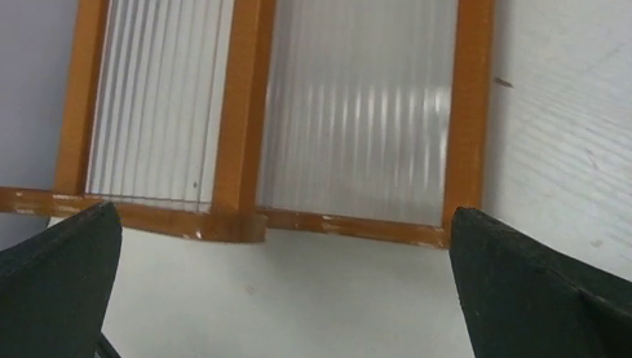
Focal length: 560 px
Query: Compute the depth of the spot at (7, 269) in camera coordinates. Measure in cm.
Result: ~9.4 centimeters
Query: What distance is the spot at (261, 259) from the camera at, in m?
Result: ~0.417 meters
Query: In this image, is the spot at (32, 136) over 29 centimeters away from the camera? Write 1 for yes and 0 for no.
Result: 1
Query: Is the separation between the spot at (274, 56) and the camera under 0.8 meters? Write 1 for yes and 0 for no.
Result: 1
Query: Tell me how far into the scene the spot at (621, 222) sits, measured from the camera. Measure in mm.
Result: ~281 millimeters
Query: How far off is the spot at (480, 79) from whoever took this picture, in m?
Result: ~0.317 meters
